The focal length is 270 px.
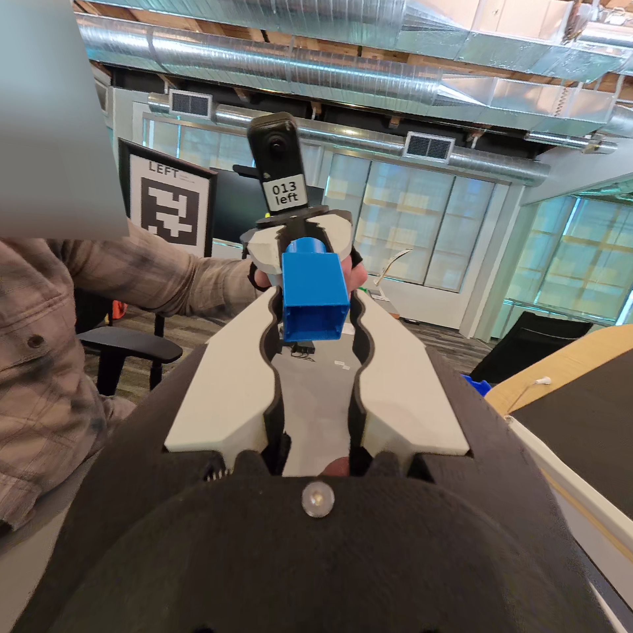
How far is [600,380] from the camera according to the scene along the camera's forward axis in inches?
12.26

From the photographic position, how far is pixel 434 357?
0.290 feet

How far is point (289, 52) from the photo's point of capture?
272.4cm

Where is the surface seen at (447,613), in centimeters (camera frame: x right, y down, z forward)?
(1.9, 4.2, 3.8)

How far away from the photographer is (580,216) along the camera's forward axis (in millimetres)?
4348

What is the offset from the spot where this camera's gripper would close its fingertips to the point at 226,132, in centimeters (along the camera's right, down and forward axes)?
(-163.9, -335.0, 470.9)

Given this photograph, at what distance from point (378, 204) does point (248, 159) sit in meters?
2.534

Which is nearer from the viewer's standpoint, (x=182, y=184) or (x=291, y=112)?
(x=182, y=184)

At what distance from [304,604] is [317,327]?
11.1 centimetres

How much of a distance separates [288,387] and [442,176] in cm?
544.9

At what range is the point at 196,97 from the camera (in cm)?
406.9

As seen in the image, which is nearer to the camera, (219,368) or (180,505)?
(180,505)

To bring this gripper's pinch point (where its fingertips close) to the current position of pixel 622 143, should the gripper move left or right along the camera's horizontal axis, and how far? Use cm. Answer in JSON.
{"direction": "right", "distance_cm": 333.0}

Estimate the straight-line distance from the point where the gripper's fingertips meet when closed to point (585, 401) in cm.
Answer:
35.7

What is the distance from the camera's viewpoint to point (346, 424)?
54.4 cm

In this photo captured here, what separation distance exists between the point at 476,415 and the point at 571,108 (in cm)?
409.9

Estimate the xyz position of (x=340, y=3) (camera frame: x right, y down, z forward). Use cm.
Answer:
(18.0, -238.9, 202.6)

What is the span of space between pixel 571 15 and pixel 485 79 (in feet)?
2.356

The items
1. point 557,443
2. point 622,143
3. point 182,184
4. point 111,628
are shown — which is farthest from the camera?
point 622,143

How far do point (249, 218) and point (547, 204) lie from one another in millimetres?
4797

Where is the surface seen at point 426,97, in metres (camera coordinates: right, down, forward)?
(1.136, -2.253, 2.736)

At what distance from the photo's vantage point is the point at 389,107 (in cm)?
296.2

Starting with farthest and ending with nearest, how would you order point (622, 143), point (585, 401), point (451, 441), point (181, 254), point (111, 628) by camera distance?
1. point (622, 143)
2. point (181, 254)
3. point (585, 401)
4. point (451, 441)
5. point (111, 628)

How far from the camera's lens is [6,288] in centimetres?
25.5

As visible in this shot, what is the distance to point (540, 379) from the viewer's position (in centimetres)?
34.7

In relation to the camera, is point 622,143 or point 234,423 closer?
point 234,423

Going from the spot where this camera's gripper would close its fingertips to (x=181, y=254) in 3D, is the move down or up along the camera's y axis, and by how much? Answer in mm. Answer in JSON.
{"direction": "up", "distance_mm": 88}
